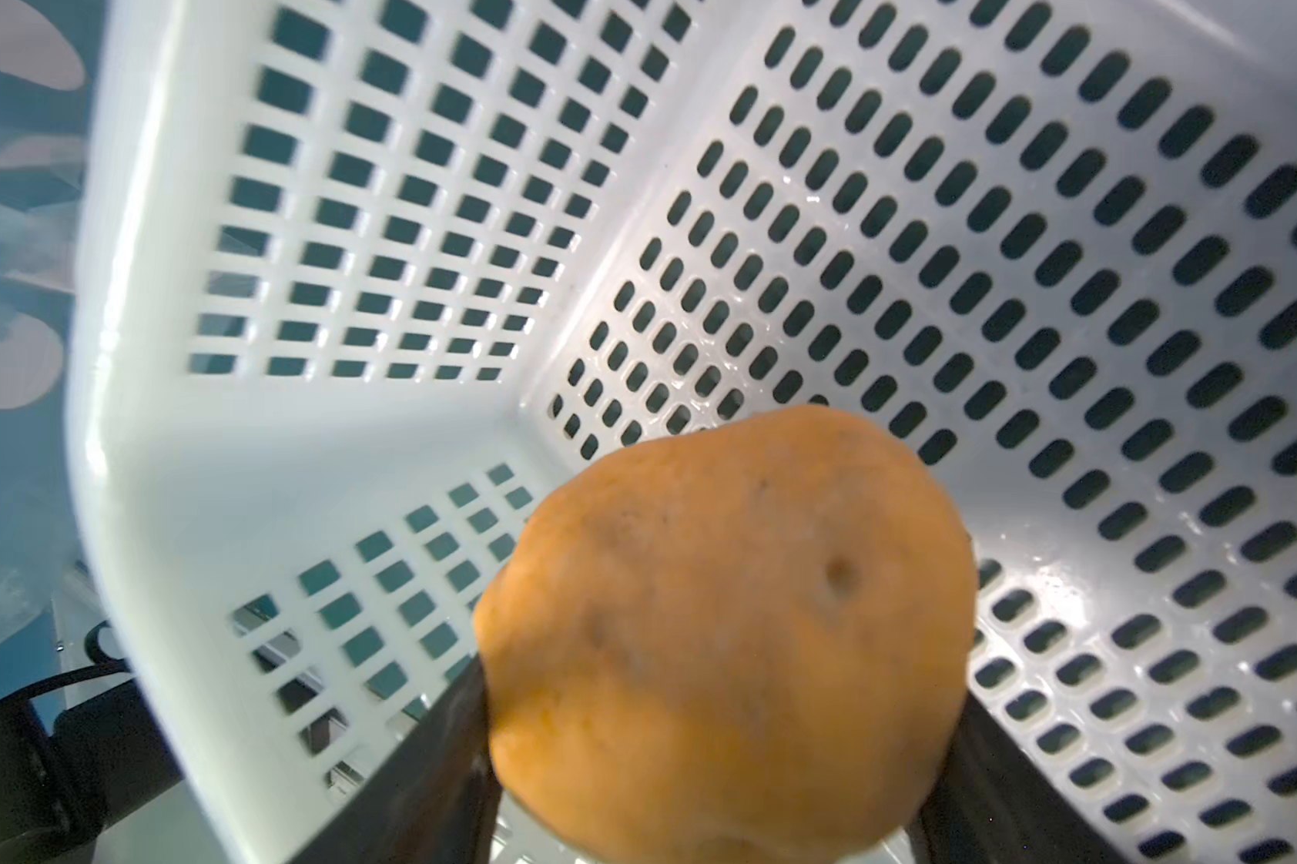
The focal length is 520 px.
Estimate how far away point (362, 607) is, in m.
0.13
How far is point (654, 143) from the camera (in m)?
0.15
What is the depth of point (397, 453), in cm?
15.5
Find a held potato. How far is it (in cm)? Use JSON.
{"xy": [728, 629], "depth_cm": 7.0}
